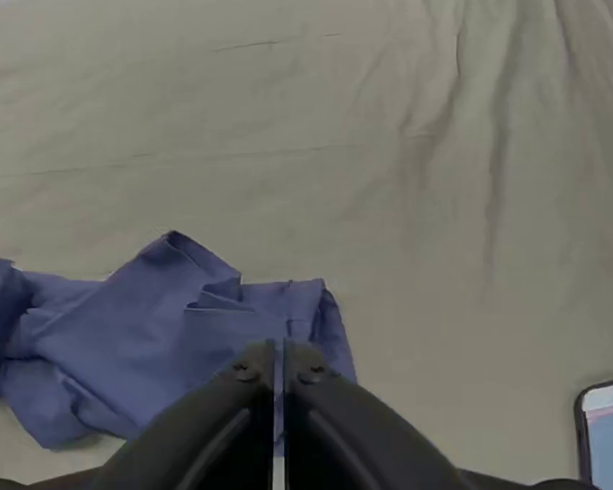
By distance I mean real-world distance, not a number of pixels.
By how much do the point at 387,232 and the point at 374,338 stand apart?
0.09 meters

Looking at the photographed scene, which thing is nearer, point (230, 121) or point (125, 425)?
point (125, 425)

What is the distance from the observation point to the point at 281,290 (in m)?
0.31

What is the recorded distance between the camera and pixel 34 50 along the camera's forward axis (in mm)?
672

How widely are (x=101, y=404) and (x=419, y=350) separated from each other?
8.83 inches

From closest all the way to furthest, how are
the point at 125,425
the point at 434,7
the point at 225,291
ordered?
the point at 125,425
the point at 225,291
the point at 434,7

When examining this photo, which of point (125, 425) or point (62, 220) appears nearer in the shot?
point (125, 425)

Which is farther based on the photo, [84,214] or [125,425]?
[84,214]

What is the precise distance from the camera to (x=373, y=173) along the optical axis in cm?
36.8

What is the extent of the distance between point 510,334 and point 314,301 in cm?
14.4

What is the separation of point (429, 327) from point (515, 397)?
0.08 metres

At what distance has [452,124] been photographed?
0.39 metres

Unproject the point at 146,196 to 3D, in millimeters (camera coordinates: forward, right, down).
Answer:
(391, -161, -46)

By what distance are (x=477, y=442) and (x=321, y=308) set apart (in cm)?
14.3

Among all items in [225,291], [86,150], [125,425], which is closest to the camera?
[125,425]

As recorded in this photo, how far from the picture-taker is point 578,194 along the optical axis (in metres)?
0.32

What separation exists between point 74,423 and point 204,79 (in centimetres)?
42.7

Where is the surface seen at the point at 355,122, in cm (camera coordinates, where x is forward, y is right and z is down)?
(40.9, 5.1, -12.5)

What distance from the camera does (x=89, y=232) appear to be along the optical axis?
37.4 centimetres

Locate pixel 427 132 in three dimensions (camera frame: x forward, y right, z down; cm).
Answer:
(38.7, 12.1, -10.8)

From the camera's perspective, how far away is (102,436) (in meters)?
0.27

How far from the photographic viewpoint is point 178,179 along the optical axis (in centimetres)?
39.8

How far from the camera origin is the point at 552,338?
0.867 feet
